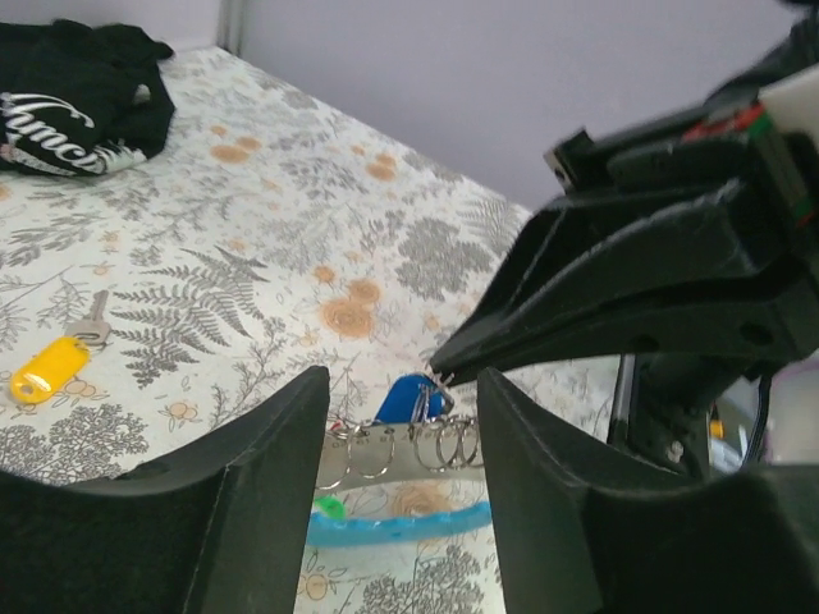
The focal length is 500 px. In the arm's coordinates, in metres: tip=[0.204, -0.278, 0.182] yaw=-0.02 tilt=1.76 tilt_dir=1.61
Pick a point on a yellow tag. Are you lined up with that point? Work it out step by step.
Yellow tag: pixel (60, 361)
Where the gripper would land if lowered straight down: (295, 597)
Offset right in the image ≈ -0.162 m
Offset up in the image ≈ 0.108 m
Image right, in the arm's axes = (cos(yaw), sin(yaw)) = (cos(-0.02), sin(-0.02)) = (1.000, -0.020)
Image up, in the arm's axes = (-sin(yaw), cos(yaw)) = (0.020, 1.000)
Move = offset right × image right + offset up × image up = -0.162 × (1.000, -0.020) + 0.108 × (0.020, 1.000) = (-0.160, 0.111) m
Goal = tip + move = (0.204, -0.278) + (-0.160, 0.111) = (0.044, -0.167) m
Distance to move = √((-0.160)² + 0.111²) = 0.195 m
Lined up (within 0.02 m)? 0.195 ≥ 0.02, so no
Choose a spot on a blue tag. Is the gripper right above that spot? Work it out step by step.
Blue tag: pixel (402, 403)
Where the gripper would land if lowered straight down: (295, 597)
Offset right in the image ≈ 0.014 m
Offset up in the image ≈ 0.029 m
Image right, in the arm's axes = (cos(yaw), sin(yaw)) = (cos(-0.02), sin(-0.02)) = (1.000, -0.020)
Image up, in the arm's axes = (-sin(yaw), cos(yaw)) = (0.020, 1.000)
Move = offset right × image right + offset up × image up = 0.014 × (1.000, -0.020) + 0.029 × (0.020, 1.000) = (0.015, 0.029) m
Goal = tip + move = (0.204, -0.278) + (0.015, 0.029) = (0.219, -0.249) m
Distance to move = √(0.015² + 0.029²) = 0.033 m
Lined up (within 0.02 m)? 0.033 ≥ 0.02, so no
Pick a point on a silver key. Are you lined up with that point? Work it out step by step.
Silver key: pixel (92, 329)
Where the gripper would land if lowered straight down: (295, 597)
Offset right in the image ≈ -0.161 m
Offset up in the image ≈ 0.143 m
Image right, in the arm's axes = (cos(yaw), sin(yaw)) = (cos(-0.02), sin(-0.02)) = (1.000, -0.020)
Image up, in the arm's axes = (-sin(yaw), cos(yaw)) = (0.020, 1.000)
Move = offset right × image right + offset up × image up = -0.161 × (1.000, -0.020) + 0.143 × (0.020, 1.000) = (-0.158, 0.146) m
Goal = tip + move = (0.204, -0.278) + (-0.158, 0.146) = (0.046, -0.132) m
Distance to move = √((-0.158)² + 0.146²) = 0.215 m
Lined up (within 0.02 m)? 0.215 ≥ 0.02, so no
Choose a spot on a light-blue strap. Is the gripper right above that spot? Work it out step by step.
Light-blue strap: pixel (353, 531)
Where the gripper would land if lowered straight down: (295, 597)
Offset right in the image ≈ 0.019 m
Offset up in the image ≈ 0.020 m
Image right, in the arm's axes = (cos(yaw), sin(yaw)) = (cos(-0.02), sin(-0.02)) = (1.000, -0.020)
Image up, in the arm's axes = (-sin(yaw), cos(yaw)) = (0.020, 1.000)
Move = offset right × image right + offset up × image up = 0.019 × (1.000, -0.020) + 0.020 × (0.020, 1.000) = (0.019, 0.020) m
Goal = tip + move = (0.204, -0.278) + (0.019, 0.020) = (0.223, -0.258) m
Distance to move = √(0.019² + 0.020²) = 0.028 m
Lined up (within 0.02 m)? 0.028 ≥ 0.02, so no
